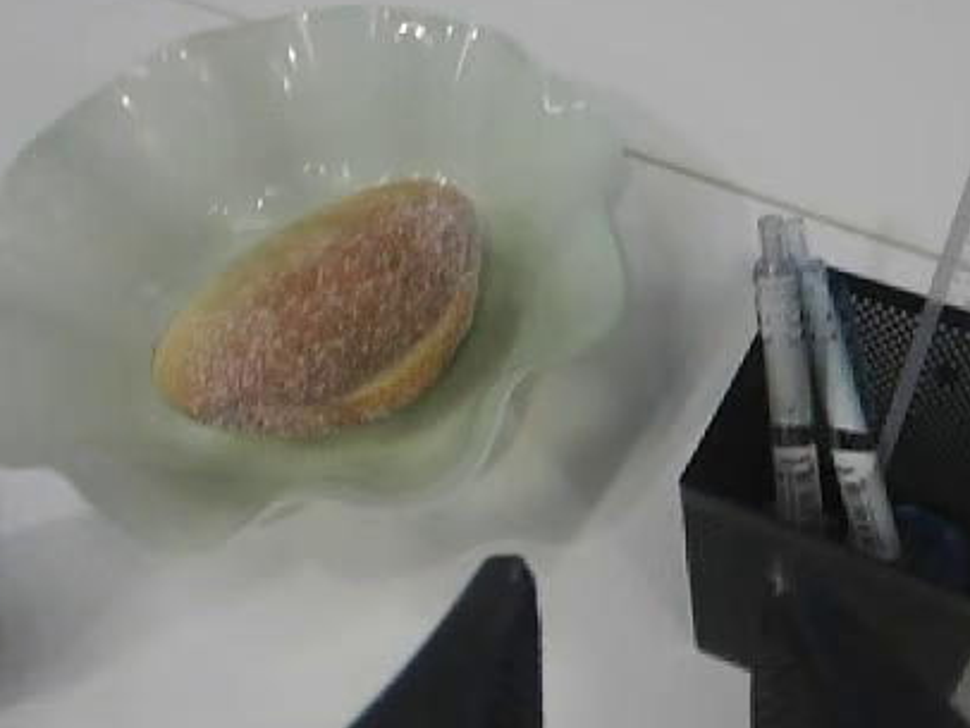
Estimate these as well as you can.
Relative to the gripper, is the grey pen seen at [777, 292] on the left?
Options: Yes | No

No

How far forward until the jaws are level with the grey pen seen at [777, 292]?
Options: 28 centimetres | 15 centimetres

15 centimetres

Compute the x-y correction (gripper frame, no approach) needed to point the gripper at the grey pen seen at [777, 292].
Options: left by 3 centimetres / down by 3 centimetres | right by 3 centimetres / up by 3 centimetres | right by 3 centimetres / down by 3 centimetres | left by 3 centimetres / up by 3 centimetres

right by 3 centimetres / down by 3 centimetres

